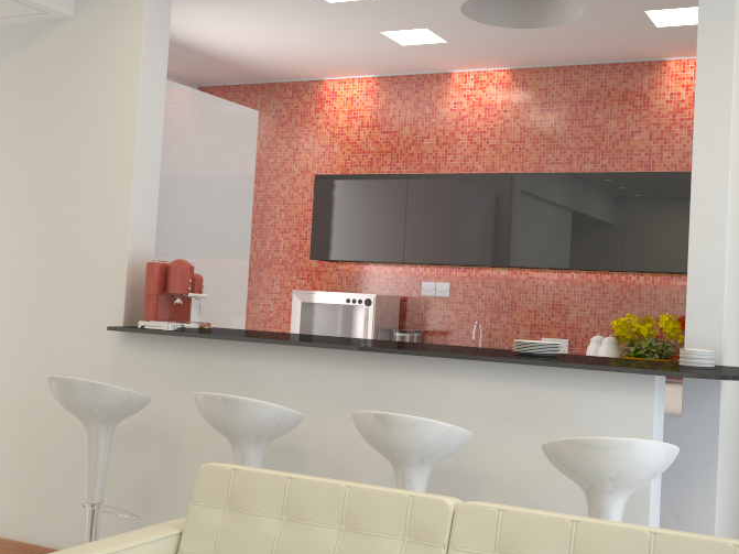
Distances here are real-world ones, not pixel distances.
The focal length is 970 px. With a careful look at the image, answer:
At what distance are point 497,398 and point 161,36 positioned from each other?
2.53 m

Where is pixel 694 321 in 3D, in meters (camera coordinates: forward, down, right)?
(4.10, 0.19, 1.39)

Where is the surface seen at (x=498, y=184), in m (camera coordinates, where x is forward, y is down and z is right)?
(6.83, -0.65, 0.91)

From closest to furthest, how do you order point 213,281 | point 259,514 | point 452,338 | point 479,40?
point 259,514, point 213,281, point 479,40, point 452,338

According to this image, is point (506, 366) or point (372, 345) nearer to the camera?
point (506, 366)

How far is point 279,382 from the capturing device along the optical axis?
4.34 meters

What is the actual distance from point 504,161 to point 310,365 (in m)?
3.42

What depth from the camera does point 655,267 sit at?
628 centimetres

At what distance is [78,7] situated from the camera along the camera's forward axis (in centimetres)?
502

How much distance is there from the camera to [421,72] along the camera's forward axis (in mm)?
7542

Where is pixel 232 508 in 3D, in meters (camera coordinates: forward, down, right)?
(2.69, 0.63, -0.37)

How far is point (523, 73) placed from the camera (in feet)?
23.5

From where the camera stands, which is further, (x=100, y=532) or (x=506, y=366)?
(x=100, y=532)

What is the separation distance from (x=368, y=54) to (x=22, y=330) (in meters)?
3.29

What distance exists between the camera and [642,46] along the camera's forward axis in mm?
6409

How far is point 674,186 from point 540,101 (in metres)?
1.31

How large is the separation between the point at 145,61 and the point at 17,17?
82cm

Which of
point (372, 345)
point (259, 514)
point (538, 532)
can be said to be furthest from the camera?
point (372, 345)

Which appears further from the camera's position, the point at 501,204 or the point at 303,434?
the point at 501,204

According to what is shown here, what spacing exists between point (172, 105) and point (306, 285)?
291 cm

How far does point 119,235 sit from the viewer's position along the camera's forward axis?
481 centimetres

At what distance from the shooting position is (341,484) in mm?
2556

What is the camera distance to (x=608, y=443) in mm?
3060
